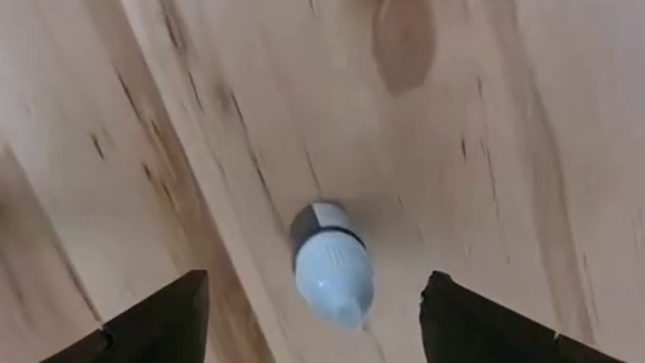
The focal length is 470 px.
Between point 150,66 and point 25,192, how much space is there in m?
0.05

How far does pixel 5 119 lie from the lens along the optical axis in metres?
0.12

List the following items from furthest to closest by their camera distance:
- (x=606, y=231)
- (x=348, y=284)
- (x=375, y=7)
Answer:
(x=606, y=231)
(x=375, y=7)
(x=348, y=284)

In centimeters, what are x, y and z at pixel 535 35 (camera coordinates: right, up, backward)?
(5.7, 3.9, -13.3)

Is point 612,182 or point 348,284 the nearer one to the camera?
point 348,284

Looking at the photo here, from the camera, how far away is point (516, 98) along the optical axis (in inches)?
5.35

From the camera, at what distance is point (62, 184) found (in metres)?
0.12

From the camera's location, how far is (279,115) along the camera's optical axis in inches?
5.07

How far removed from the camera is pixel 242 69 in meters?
0.12

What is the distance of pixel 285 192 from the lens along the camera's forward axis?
0.13m

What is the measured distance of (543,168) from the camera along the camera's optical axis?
141 mm

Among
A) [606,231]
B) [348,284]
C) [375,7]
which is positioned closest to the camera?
[348,284]

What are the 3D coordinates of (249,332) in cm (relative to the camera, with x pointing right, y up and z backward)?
(-2.3, -4.7, -14.1)

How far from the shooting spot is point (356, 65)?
129mm

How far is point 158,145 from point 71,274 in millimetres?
48

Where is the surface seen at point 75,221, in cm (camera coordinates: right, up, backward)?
(-7.1, -1.1, -12.8)

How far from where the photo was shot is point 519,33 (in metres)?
0.13

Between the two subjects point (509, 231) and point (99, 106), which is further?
point (509, 231)

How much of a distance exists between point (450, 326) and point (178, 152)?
0.08 m

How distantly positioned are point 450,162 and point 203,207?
0.236ft

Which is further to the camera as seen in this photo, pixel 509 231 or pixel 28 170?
pixel 509 231

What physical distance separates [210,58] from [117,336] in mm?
79

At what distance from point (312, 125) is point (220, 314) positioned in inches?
2.51
